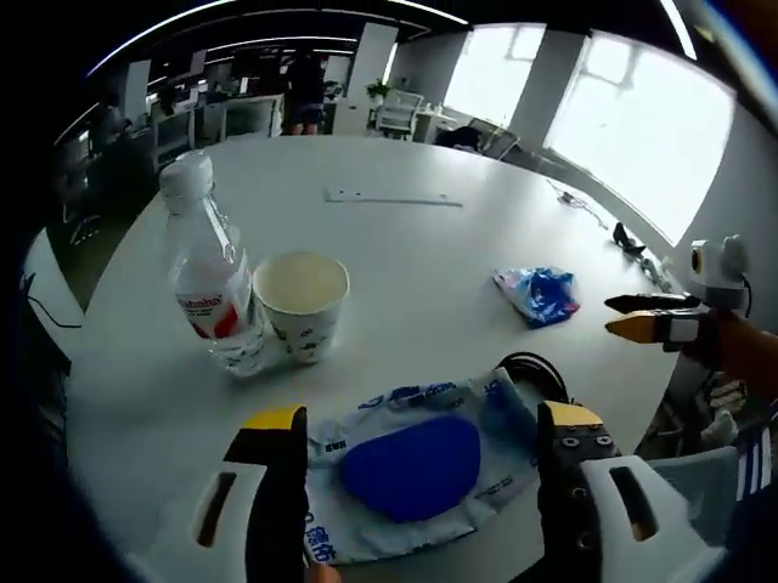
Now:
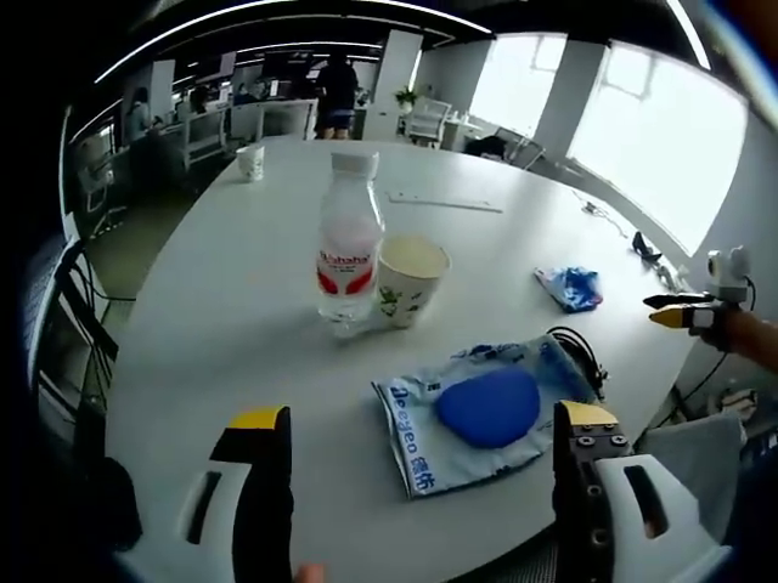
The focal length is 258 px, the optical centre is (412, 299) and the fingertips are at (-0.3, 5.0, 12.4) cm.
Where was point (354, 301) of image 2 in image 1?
[234, 343]
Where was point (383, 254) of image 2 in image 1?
[259, 285]
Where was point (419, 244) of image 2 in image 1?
[312, 266]
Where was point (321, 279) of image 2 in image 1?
[190, 322]
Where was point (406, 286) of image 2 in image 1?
[289, 323]
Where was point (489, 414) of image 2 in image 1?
[407, 482]
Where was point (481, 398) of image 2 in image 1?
[402, 460]
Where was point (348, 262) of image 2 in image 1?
[201, 306]
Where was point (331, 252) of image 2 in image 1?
[182, 294]
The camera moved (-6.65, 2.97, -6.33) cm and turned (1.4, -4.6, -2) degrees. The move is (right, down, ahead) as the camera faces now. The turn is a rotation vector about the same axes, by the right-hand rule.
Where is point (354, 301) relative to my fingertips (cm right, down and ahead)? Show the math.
Match in image 1: (234, 343)
Lens distortion: too large to triangulate
Estimated depth ≈ 22.2 cm
Right of the camera = (x − centre x) × depth / focal length = (354 − 412) × 22.2 / 258 = -5.0 cm
Down from the camera = (y − centre y) × depth / focal length = (301 − 299) × 22.2 / 258 = 0.2 cm
Offset = (right, down, depth) − fingertips = (-5.0, 0.2, 22.2) − (-0.3, 5.0, 12.4) = (-4.7, -4.8, 9.8) cm
Between the fingers? no
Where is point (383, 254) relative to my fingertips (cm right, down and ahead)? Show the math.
Match in image 1: (259, 285)
Lens distortion: too large to triangulate
Estimated depth ≈ 24.8 cm
Right of the camera = (x − centre x) × depth / focal length = (383 − 412) × 24.8 / 258 = -2.8 cm
Down from the camera = (y − centre y) × depth / focal length = (254 − 299) × 24.8 / 258 = -4.3 cm
Offset = (right, down, depth) − fingertips = (-2.8, -4.3, 24.8) − (-0.3, 5.0, 12.4) = (-2.5, -9.3, 12.4) cm
Between the fingers? no
